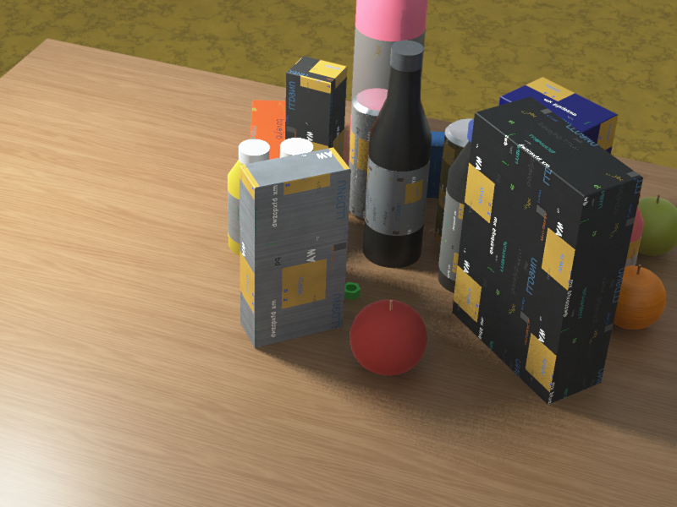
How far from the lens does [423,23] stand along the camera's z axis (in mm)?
1427

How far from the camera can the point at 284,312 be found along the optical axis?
1224 millimetres

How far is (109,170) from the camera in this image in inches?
57.82

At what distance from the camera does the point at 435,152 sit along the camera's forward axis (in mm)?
1414

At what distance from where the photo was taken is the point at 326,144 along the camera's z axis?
1294 millimetres

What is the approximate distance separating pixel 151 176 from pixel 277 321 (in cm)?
31.5

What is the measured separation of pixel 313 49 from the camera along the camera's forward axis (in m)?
3.193

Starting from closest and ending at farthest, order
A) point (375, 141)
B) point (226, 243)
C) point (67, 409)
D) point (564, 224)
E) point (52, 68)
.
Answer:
point (564, 224)
point (67, 409)
point (375, 141)
point (226, 243)
point (52, 68)

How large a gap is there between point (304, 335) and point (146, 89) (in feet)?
1.639

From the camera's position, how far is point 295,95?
4.192 feet

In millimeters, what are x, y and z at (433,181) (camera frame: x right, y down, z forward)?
(102, -78, 1436)

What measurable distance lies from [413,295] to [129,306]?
27.5cm

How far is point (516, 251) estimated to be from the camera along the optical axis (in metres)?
1.161

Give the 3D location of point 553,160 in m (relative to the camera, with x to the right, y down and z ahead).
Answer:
(0.176, -0.077, 1.098)

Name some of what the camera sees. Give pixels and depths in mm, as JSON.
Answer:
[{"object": "box", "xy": [543, 246], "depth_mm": 1124}, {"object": "bottle", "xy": [398, 166], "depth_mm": 1272}]

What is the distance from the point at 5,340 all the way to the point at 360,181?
39.3 centimetres

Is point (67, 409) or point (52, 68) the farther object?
point (52, 68)

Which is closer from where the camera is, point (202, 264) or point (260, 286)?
point (260, 286)
